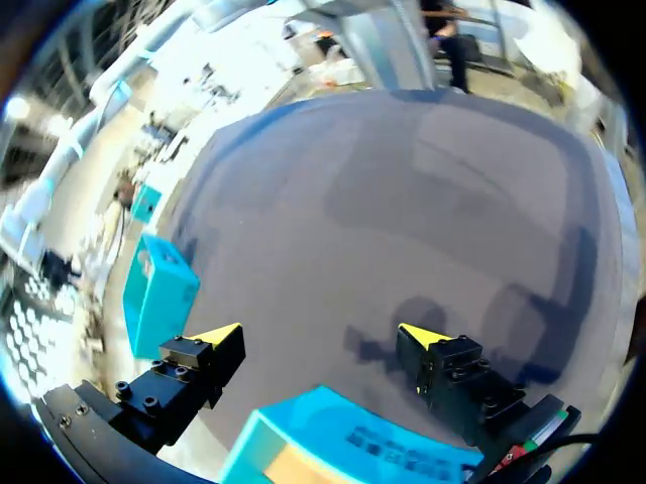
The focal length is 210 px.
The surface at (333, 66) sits 175cm from the camera.
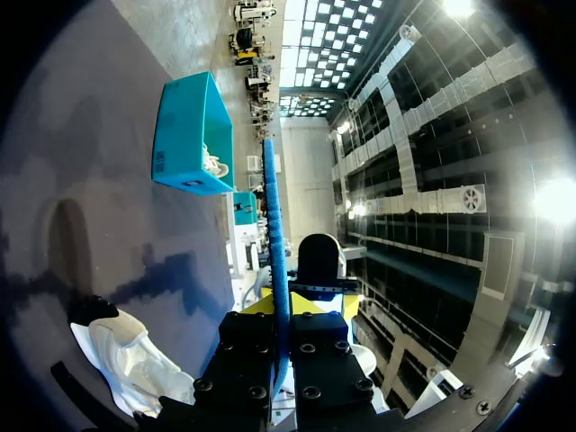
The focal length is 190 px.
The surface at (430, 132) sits 396cm from the camera.
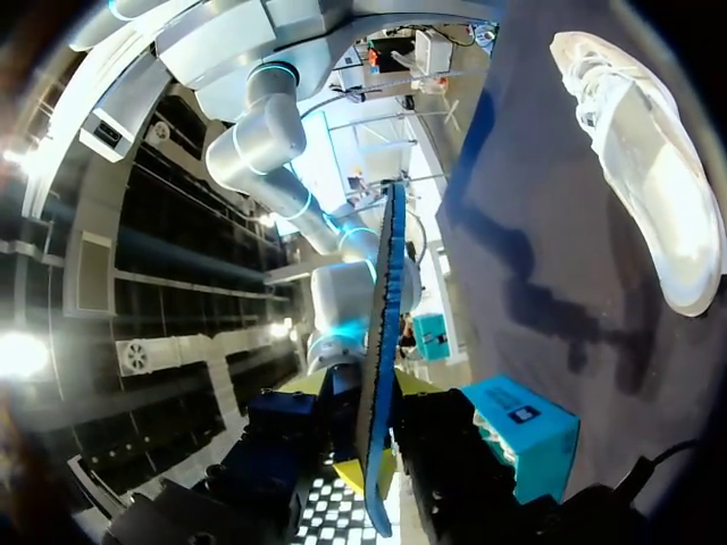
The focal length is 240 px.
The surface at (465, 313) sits 86cm from the camera.
